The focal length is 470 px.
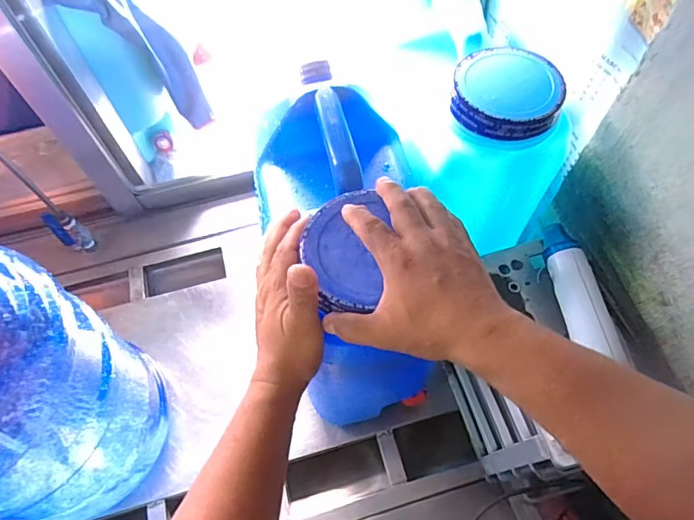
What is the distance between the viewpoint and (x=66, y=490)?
598mm

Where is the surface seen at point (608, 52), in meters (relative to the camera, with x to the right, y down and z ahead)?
(0.289, -0.230, 0.526)

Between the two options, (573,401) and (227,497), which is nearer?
(573,401)

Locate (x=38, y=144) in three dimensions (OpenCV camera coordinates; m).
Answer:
(-0.533, -0.199, 0.820)

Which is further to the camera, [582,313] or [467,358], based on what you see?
[582,313]

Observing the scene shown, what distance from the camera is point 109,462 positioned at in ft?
2.058

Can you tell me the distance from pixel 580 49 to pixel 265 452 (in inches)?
22.26

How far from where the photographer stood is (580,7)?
56.1 cm

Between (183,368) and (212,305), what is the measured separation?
0.123 meters

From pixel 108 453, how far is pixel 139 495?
0.110 m

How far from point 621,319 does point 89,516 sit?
0.738 meters

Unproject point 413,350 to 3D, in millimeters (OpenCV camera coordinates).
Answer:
(48, 64, 339)

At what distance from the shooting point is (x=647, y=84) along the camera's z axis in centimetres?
43.7

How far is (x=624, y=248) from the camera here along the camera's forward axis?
52.8cm

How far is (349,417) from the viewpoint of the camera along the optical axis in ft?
2.302

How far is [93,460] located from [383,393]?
1.303ft

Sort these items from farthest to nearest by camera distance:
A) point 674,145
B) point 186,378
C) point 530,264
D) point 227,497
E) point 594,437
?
point 186,378
point 530,264
point 674,145
point 227,497
point 594,437

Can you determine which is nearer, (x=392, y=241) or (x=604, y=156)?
(x=392, y=241)

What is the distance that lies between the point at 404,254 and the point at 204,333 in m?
0.581

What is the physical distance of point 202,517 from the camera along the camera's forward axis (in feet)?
1.040

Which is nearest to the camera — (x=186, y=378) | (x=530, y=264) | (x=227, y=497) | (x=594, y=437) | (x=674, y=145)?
(x=594, y=437)

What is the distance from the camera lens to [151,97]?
0.927 m

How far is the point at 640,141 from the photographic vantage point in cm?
46.3
